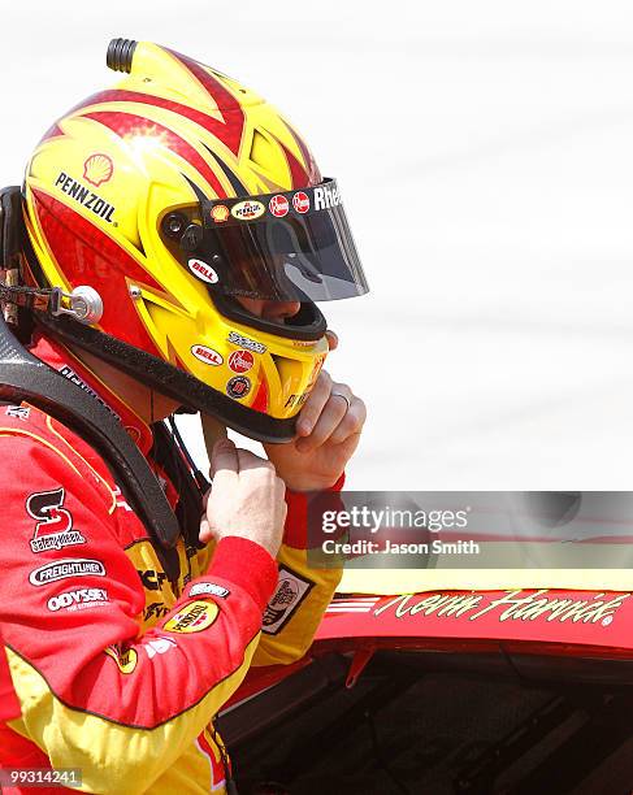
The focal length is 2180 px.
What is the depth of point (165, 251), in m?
1.966
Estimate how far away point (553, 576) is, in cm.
230.9
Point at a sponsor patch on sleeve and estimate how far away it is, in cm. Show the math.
Pixel: (285, 600)
Edge pixels: (267, 634), (298, 574)
Size in the image = √((298 - 267)² + (634 - 574)²) = 68 px
Real size ≈ 6.7 cm
Distance from the camera = focal length · real size / size in the image = 2180 · 6.7 / 68 = 214.8 cm
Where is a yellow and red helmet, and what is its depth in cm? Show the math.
Pixel: (191, 238)
Edge pixels: (109, 47), (293, 433)
Size in the image = √((293 - 109)² + (433 - 47)²) = 428 px
Real size ≈ 38.8 cm
Distance from the camera = focal length · real size / size in the image = 2180 · 38.8 / 428 = 197.6 cm
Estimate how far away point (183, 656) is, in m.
1.749
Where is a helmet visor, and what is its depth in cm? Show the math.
Pixel: (282, 246)
Edge pixels: (203, 237), (358, 255)
Size in the image = √((358 - 203)² + (255 - 237)²) = 156 px
Real size ≈ 14.4 cm
Distance from the camera = focal length · real size / size in the image = 2180 · 14.4 / 156 = 201.2 cm
